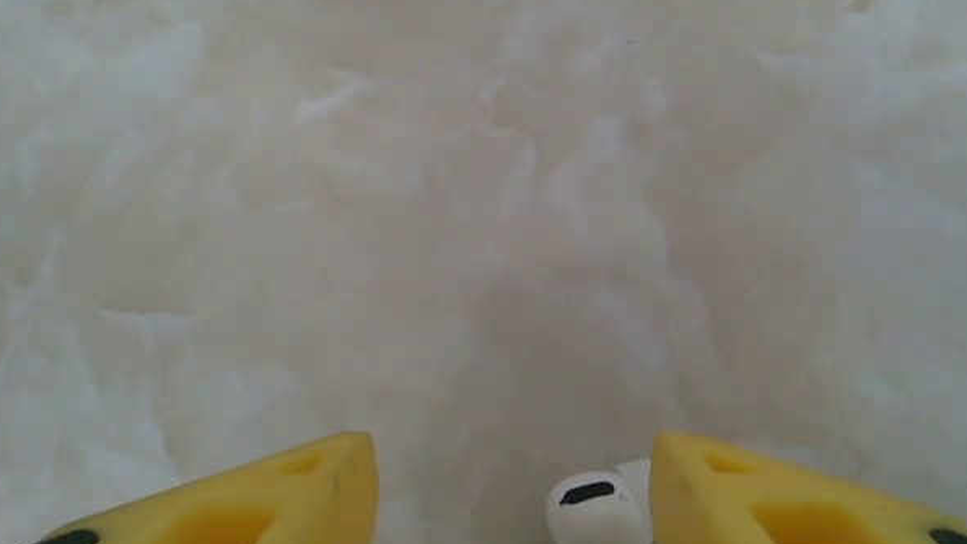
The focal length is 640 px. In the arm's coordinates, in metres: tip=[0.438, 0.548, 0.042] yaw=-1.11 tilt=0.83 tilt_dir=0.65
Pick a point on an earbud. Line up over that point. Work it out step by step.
Earbud: at (598, 512)
Where the gripper would land: (539, 464)
Offset right in the picture ≈ 0.011 m
Offset up in the picture ≈ -0.008 m
Picture right, in the arm's axes = (cos(yaw), sin(yaw)) = (cos(-1.11), sin(-1.11)) = (0.445, -0.896)
Picture up, in the arm's axes = (-sin(yaw), cos(yaw)) = (0.896, 0.445)
Move = offset right × picture right + offset up × picture up = 0.011 × (0.445, -0.896) + (-0.008) × (0.896, 0.445) = (-0.002, -0.013) m
Target = tip + move = (0.438, 0.548) + (-0.002, -0.013) = (0.436, 0.535) m
Length of the move = √((-0.002)² + (-0.013)²) = 0.013 m
Lined up before the move (within 0.02 m)? 0.013 < 0.02, so yes
